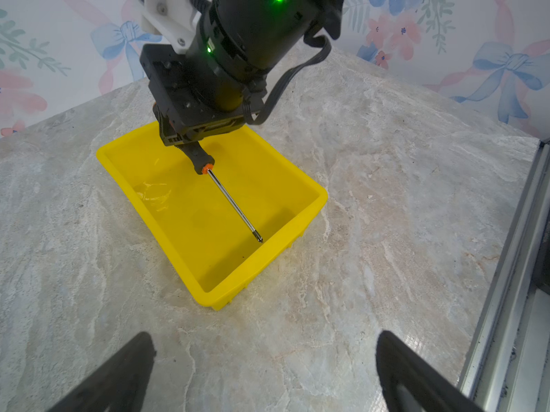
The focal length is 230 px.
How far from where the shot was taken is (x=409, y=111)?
509 mm

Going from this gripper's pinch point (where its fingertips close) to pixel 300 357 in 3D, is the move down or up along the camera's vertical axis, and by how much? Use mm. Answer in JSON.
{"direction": "down", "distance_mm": 100}

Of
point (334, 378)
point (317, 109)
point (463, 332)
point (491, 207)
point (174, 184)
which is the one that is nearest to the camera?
point (334, 378)

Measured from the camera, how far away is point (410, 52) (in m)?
0.615

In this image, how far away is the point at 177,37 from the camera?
195 millimetres

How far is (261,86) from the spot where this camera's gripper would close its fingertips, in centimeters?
17.4

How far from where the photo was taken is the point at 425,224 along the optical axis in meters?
0.355

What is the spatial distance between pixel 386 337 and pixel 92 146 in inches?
18.99

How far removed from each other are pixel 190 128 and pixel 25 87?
433mm

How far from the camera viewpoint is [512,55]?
0.507 m

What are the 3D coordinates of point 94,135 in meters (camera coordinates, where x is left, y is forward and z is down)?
(0.320, 0.397, -0.116)

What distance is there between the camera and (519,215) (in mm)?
380

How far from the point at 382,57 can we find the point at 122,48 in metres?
0.648

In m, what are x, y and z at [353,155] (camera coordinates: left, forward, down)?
(-0.140, 0.423, -0.085)

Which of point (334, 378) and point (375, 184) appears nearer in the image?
point (334, 378)

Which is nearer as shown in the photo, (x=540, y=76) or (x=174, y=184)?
(x=174, y=184)

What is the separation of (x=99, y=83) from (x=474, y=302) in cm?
71.8

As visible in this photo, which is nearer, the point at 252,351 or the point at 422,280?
the point at 252,351

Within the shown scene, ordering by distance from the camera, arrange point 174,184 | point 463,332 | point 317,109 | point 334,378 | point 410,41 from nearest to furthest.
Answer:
point 334,378 → point 463,332 → point 174,184 → point 317,109 → point 410,41

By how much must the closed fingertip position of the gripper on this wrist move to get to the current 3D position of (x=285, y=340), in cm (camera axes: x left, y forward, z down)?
(-1.5, 16.2, 8.7)

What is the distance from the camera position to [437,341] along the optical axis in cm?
27.0

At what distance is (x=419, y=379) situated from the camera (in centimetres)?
7.0

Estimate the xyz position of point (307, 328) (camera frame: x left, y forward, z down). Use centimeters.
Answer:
(-3.7, 26.3, 13.1)

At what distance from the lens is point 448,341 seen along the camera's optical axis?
0.271 meters

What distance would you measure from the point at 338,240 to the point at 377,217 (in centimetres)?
7.5

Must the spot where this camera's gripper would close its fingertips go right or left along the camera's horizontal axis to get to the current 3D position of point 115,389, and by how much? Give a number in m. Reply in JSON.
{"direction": "left", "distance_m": 0.044}

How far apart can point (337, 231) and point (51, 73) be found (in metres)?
0.554
